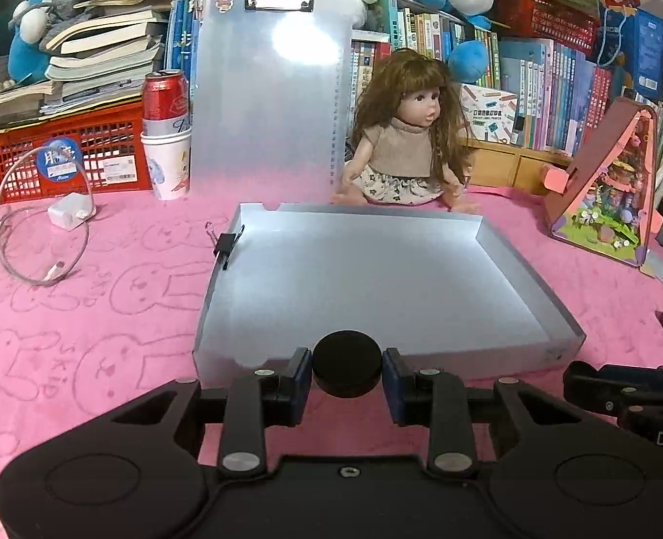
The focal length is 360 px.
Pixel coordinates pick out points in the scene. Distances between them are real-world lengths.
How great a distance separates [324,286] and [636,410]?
269 millimetres

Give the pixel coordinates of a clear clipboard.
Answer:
(269, 94)

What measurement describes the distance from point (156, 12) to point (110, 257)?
1.210 ft

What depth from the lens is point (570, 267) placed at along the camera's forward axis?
41.3cm

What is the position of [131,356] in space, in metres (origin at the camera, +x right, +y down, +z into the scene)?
(-0.155, 0.067, 0.243)

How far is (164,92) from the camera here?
0.394 metres

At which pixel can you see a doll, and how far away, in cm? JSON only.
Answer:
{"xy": [412, 133], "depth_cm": 48.3}

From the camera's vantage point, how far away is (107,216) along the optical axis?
1.430 ft

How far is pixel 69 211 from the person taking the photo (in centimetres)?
39.2

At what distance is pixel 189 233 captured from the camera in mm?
405

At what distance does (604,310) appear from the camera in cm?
33.5

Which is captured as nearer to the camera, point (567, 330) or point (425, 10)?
point (567, 330)

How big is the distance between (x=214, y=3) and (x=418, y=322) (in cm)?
51.2

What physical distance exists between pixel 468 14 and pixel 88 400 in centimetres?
77.9

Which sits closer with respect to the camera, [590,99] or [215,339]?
[215,339]

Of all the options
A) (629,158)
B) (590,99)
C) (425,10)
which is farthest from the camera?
(590,99)

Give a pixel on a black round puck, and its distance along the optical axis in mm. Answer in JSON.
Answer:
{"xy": [347, 362], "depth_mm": 157}

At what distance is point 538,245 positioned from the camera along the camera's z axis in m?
0.455

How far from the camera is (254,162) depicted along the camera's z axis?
49.0 cm

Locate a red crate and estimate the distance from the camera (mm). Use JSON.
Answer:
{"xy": [64, 152], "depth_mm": 464}

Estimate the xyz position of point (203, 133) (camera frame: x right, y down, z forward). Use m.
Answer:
(-0.186, -0.194, 0.471)

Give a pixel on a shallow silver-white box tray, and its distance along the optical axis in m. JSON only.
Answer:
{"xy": [511, 274], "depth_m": 0.363}
